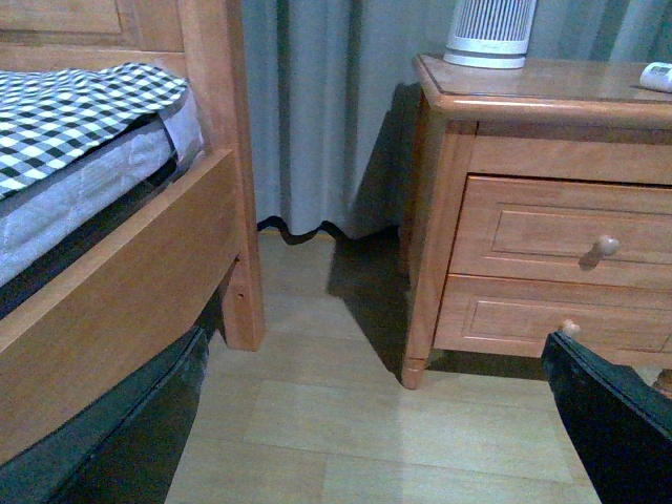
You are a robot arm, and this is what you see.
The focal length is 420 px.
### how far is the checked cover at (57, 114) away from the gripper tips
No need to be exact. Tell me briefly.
Approximately 0.38 m.

